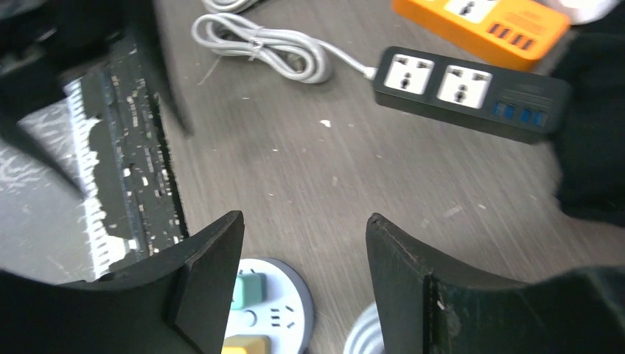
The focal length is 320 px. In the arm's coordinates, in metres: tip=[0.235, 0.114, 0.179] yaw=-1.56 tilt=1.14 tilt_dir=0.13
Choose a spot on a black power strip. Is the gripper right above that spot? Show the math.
Black power strip: pixel (504, 102)
Spot straight below the gripper: (347, 241)
Error right in the picture: about 0.142 m
Error up in the picture: about 0.110 m
Picture right, in the arm's axes = (cos(yaw), sin(yaw)) = (cos(-1.56), sin(-1.56)) = (0.011, -1.000)
Picture up, in the arm's axes = (-sin(yaw), cos(yaw)) = (1.000, 0.011)
Move = error right * picture right + error up * picture up = 0.142 * (0.011, -1.000) + 0.110 * (1.000, 0.011) = (0.112, -0.141) m
Goal = tip + move = (0.235, 0.114) + (0.112, -0.141) = (0.347, -0.027) m
Distance to move = sqrt(0.112^2 + (-0.141)^2) = 0.180 m
Lined up (within 0.02 m)? 0.180 >= 0.02, so no
